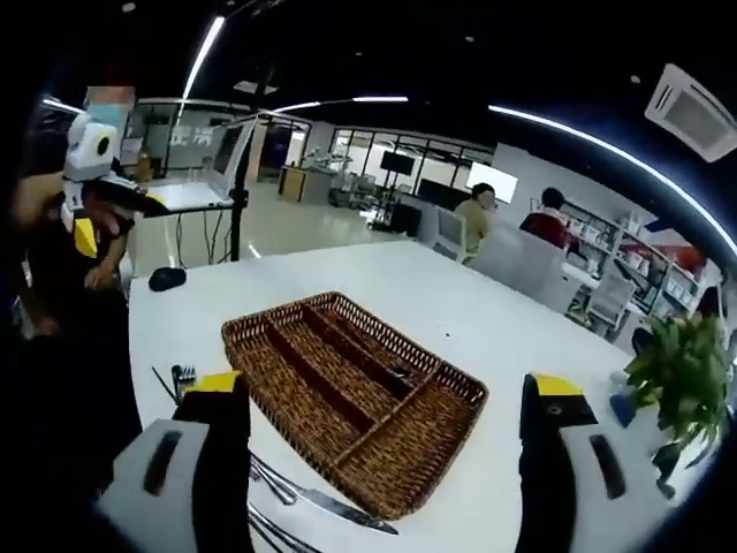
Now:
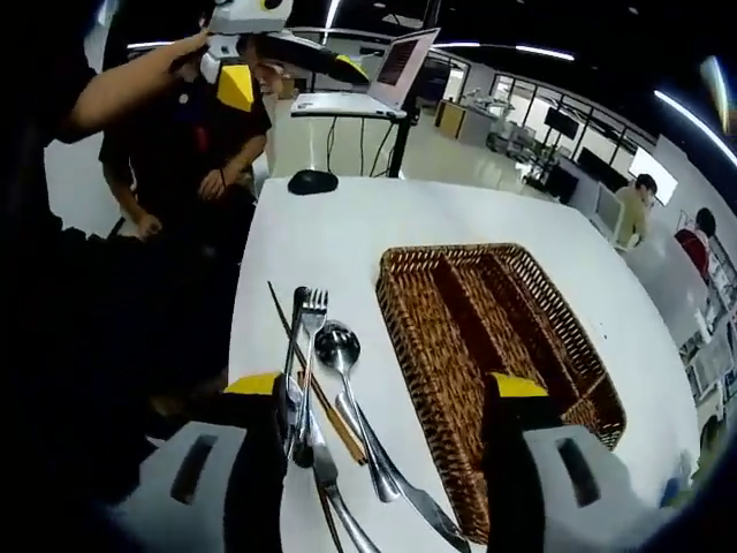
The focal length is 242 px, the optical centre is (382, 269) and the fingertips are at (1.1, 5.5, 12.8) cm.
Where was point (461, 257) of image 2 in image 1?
[285, 315]
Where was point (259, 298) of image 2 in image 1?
[148, 379]
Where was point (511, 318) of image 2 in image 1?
[340, 349]
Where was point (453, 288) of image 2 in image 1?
[281, 340]
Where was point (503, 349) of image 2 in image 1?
[336, 373]
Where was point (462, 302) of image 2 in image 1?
[290, 349]
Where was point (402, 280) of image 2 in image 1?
[244, 344]
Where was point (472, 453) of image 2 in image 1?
[335, 451]
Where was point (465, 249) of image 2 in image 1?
[285, 308]
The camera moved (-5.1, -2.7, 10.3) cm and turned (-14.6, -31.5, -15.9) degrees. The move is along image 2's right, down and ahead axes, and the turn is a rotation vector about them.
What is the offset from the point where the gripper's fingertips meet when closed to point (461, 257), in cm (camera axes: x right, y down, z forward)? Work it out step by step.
In image 1: (285, 315)
Lens distortion: too large to triangulate
Depth by eye ~ 33.2 cm
Right of the camera ~ 11.2 cm
Down from the camera ~ -1.6 cm
From the fingertips = (right, down, depth) - fingertips = (11.2, -1.6, 33.2) - (1.1, 5.5, 12.8) = (10.1, -7.1, 20.4) cm
Would the fingertips close on that exact spot? no
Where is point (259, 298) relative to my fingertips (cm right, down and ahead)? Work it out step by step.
In image 1: (148, 379)
Lens distortion: too large to triangulate
Depth by eye ~ 26.3 cm
Right of the camera ~ -14.7 cm
Down from the camera ~ 3.6 cm
From the fingertips = (right, down, depth) - fingertips = (-14.7, 3.6, 26.3) - (1.1, 5.5, 12.8) = (-15.8, -1.9, 13.5) cm
Would the fingertips close on that exact spot? no
